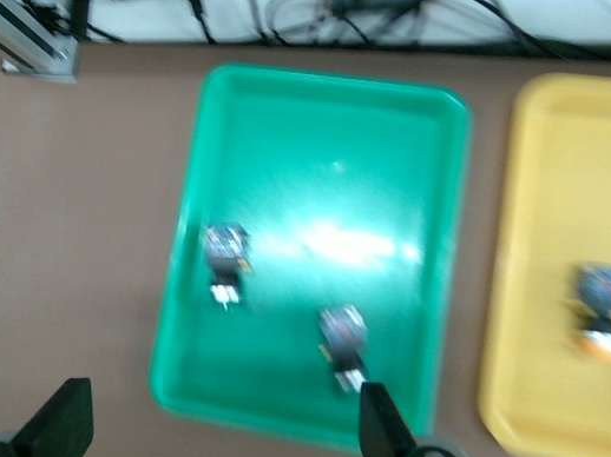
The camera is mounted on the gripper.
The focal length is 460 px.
**According to the camera on the gripper, do we move up or down to point at the yellow tray at (x=552, y=178)?**
Up

**lateral offset of the yellow tray at (x=552, y=178) from the gripper fingers?**
11.2 inches to the right

**Robot self-check: advance 8 inches in gripper direction; still short of the yellow tray at (x=552, y=178)? Yes or no?**
Yes

